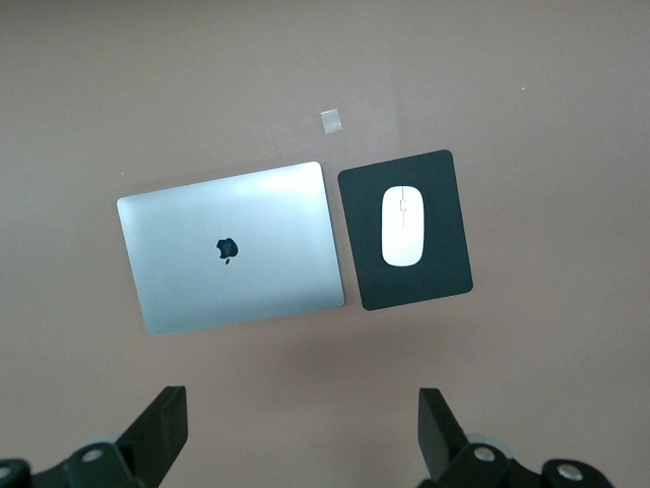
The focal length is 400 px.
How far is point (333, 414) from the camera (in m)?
0.603
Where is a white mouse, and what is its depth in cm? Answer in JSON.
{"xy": [402, 205], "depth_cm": 55.7}
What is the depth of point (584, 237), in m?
0.553
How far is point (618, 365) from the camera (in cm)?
57.3
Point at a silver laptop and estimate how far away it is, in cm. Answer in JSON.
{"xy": [234, 249], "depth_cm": 56.7}
